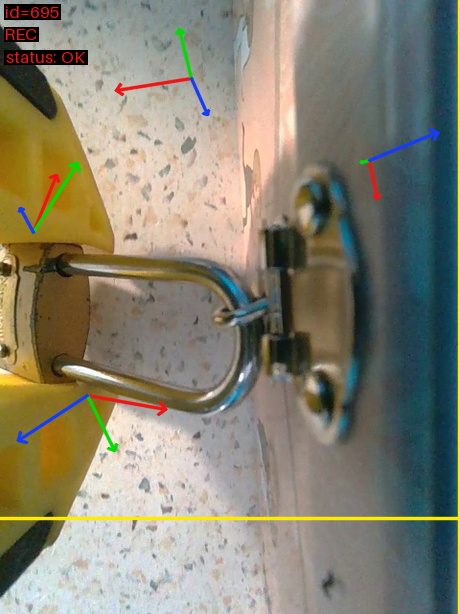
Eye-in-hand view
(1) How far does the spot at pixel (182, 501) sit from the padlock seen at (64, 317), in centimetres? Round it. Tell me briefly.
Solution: Just about 7 centimetres.
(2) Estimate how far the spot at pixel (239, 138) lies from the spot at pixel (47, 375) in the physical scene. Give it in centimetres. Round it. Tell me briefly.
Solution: Approximately 8 centimetres.
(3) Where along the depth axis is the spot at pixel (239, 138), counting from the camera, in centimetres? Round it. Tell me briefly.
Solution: Roughly 10 centimetres.
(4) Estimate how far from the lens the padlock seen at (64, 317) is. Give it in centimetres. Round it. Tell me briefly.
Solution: About 8 centimetres from the camera.
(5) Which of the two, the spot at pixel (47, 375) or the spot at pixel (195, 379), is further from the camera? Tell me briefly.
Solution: The farther one is the spot at pixel (195, 379).
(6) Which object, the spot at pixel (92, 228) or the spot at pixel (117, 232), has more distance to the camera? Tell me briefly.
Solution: The spot at pixel (117, 232).
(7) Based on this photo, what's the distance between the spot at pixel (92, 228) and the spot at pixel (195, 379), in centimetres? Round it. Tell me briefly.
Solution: Just about 5 centimetres.
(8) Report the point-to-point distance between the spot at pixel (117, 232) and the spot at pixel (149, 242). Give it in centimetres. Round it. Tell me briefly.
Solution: Around 1 centimetre.
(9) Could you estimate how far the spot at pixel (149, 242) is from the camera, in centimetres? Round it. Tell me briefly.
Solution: Approximately 10 centimetres.
